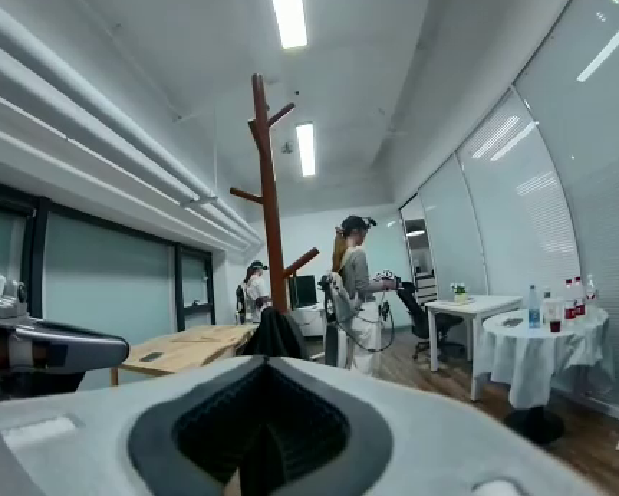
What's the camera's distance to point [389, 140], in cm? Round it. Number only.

400

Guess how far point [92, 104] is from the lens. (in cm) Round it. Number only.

60

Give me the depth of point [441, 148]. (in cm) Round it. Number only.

268

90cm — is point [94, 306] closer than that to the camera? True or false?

False

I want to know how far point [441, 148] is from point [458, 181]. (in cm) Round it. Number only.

54

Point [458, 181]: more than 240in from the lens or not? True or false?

False

